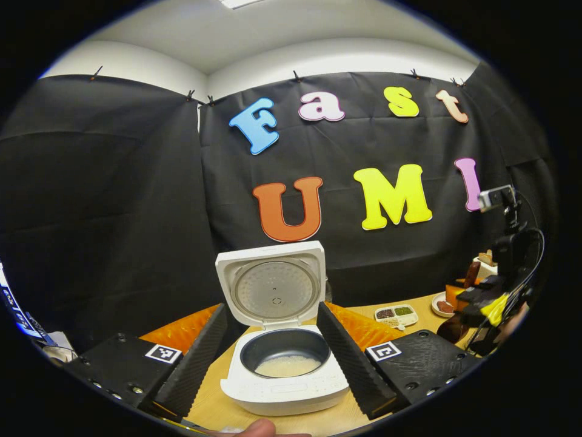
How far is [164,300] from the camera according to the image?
0.606 metres

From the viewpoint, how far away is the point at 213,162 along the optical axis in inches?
35.13

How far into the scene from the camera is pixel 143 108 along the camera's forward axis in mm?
558

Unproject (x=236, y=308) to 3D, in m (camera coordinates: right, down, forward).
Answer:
(-0.129, 0.247, 0.410)

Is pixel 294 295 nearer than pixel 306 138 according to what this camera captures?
Yes

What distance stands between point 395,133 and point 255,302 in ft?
3.067

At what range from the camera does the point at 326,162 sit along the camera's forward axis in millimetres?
804

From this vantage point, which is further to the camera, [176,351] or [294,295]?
[294,295]

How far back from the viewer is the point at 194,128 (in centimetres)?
84.2

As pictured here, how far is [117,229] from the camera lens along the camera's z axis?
500 mm

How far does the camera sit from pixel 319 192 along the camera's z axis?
0.805 meters

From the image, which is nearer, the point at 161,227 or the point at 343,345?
the point at 343,345

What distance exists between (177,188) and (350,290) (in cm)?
91.5

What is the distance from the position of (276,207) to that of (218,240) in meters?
0.341

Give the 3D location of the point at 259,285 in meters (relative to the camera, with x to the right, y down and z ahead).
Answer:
(-0.067, 0.169, 0.401)

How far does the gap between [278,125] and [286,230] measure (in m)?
0.577

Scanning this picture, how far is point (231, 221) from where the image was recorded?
877mm

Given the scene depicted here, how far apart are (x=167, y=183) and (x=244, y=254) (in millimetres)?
605

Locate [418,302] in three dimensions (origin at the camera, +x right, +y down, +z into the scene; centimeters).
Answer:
(49.1, 35.3, 54.8)

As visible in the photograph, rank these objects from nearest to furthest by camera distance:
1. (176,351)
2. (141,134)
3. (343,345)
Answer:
(176,351) < (343,345) < (141,134)

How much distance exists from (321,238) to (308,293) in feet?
1.310

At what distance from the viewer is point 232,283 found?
38.8 centimetres

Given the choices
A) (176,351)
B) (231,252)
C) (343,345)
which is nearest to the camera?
(176,351)
